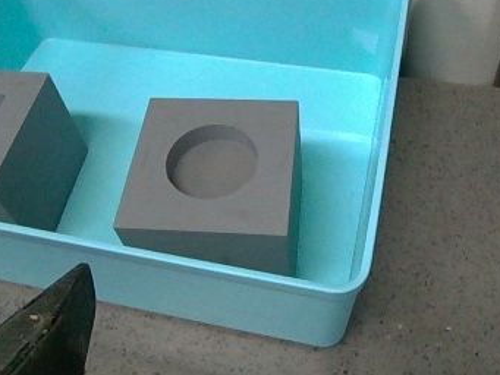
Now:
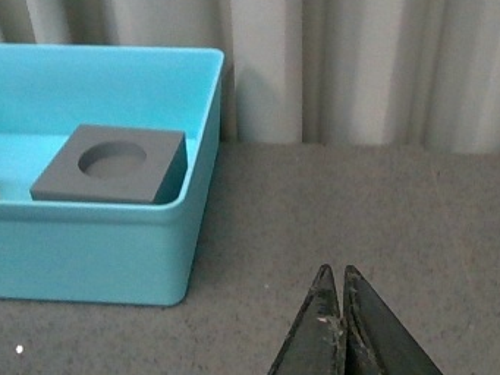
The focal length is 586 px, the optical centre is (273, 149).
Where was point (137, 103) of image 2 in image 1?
[282, 23]
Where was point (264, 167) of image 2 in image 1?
[445, 125]
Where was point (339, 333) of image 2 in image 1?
on the gripper
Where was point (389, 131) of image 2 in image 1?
out of view
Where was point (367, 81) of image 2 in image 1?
out of view
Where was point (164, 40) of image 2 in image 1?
out of view
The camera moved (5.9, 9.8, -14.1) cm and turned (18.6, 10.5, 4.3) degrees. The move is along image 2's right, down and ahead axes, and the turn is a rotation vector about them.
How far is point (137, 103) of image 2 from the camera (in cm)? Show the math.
In image 1: (282, 23)
Lens distortion: small
Corrected for the turn = (282, 23) rotated by (-18.6, -10.5, -4.3) degrees = (171, 219)
Shift in y = 219 - 103 = 116 px
Pixels from centre = 219 - 149 = 70 px
Depth = (focal length * move down - pixels from centre * move ahead) / shift = (586 * 9.8 - 70 * (-14.1)) / 116 = (5742.8 - (-987)) / 116 = 6729.8 / 116 = 58.0 cm
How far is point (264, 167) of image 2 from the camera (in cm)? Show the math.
In image 1: (445, 125)
Lens distortion: small
Corrected for the turn = (445, 125) rotated by (-18.6, -10.5, -4.3) degrees = (341, 308)
Shift in y = 308 - 167 = 141 px
Pixels from centre = 308 - 149 = 159 px
Depth = (focal length * move down - pixels from centre * move ahead) / shift = (586 * 9.8 - 159 * (-14.1)) / 141 = (5742.8 - (-2241.9)) / 141 = 7984.7 / 141 = 56.6 cm
